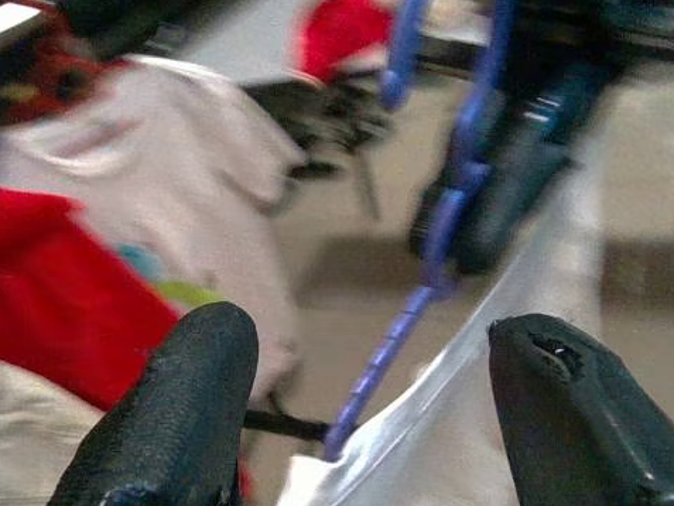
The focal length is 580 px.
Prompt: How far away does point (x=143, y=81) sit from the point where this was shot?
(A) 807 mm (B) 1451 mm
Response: A

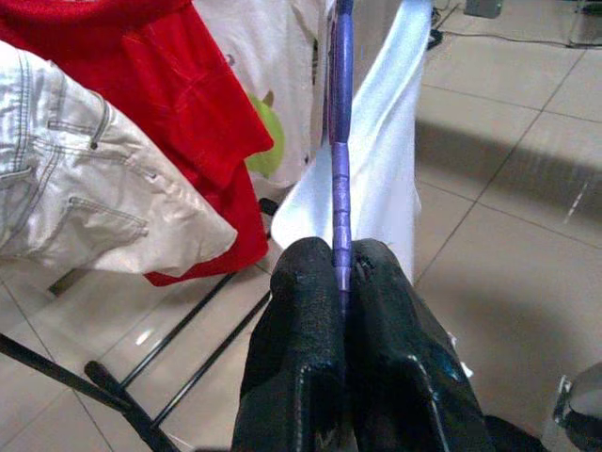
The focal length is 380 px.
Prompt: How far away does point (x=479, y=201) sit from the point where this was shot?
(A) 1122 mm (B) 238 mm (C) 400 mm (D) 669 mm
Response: A

